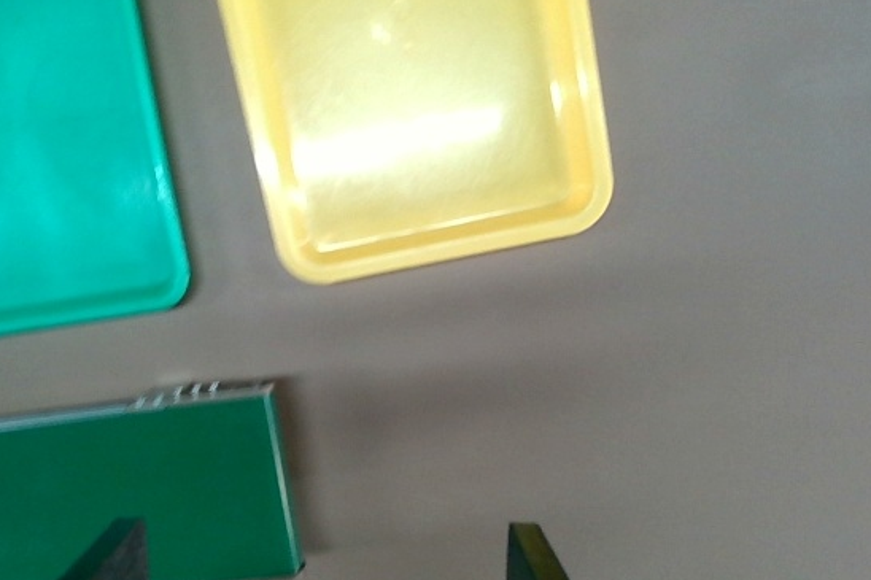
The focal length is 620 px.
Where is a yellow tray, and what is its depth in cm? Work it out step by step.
Location: (418, 77)
Opposite edges: (246, 110), (592, 41)
Apparent span = sqrt((592 - 246)**2 + (110 - 41)**2) = 353 px
Physical span ~ 26.5 cm
Depth = focal length * physical span / apparent span = 620 * 26.5 / 353 = 46.5 cm
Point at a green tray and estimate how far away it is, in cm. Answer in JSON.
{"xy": [15, 169], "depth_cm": 51.3}
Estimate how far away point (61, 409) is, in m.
0.549
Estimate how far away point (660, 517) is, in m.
0.541
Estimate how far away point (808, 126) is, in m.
0.481
